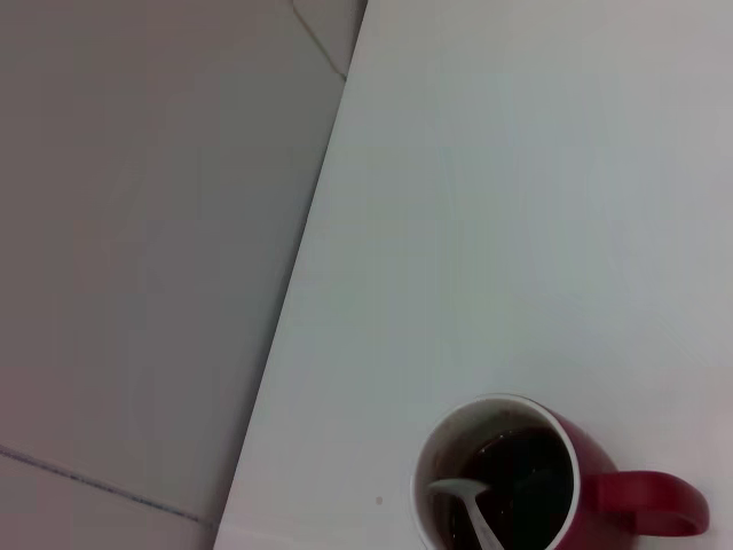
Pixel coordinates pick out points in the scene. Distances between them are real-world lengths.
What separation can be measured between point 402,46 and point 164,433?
402 mm

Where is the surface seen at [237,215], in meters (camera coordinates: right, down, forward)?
(-0.092, -0.047, 0.528)

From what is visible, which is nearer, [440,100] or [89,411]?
[89,411]

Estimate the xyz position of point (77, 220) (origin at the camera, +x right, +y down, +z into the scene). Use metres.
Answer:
(-0.162, -0.033, 0.405)

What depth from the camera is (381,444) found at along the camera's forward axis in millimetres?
452

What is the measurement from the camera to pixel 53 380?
38.2 centimetres

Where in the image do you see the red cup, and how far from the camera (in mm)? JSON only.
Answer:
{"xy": [596, 482], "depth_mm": 304}

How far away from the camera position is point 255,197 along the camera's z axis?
54.7 cm

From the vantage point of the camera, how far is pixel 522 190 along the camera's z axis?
0.490 m

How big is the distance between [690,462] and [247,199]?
348 mm

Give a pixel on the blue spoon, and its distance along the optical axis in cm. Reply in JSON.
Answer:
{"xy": [470, 504], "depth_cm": 35.7}

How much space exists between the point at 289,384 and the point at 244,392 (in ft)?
0.114

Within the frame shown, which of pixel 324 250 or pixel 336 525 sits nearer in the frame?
pixel 336 525

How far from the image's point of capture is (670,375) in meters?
0.377

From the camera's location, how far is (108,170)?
427mm

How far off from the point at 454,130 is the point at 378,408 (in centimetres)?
23.2

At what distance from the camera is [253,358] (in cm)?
53.4

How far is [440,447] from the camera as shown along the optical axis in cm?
35.7

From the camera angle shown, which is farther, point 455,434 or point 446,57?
point 446,57
